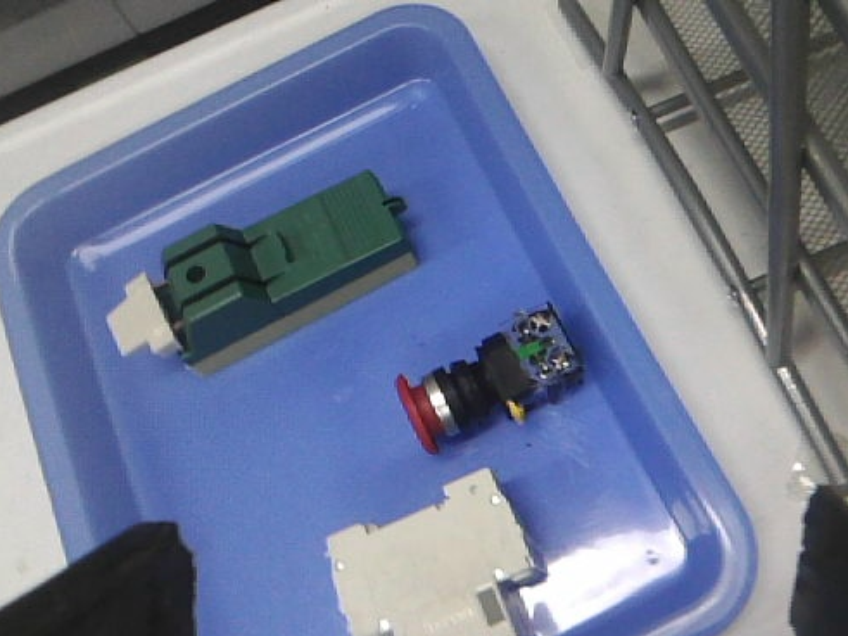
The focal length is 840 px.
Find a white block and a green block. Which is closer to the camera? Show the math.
White block: pixel (434, 600), depth ≈ 32.2 cm
Green block: pixel (278, 277), depth ≈ 38.3 cm
Comparison: 32.2 < 38.3
Answer: white block
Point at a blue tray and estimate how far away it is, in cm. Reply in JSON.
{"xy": [665, 434], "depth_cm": 33.6}
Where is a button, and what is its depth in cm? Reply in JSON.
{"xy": [489, 377], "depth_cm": 35.5}
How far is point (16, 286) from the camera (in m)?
0.411
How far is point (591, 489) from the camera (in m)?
0.362
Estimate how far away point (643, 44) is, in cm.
42.2
